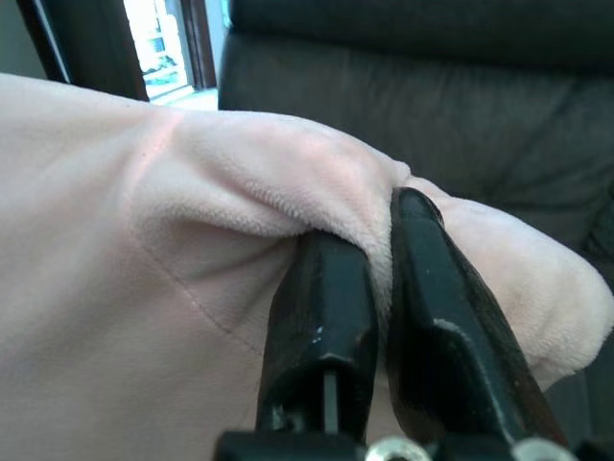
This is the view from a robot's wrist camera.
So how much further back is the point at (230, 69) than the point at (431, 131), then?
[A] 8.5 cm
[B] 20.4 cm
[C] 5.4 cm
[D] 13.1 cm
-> D
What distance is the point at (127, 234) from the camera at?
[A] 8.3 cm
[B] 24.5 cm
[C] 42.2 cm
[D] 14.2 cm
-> A
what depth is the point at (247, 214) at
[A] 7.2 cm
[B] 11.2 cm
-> A
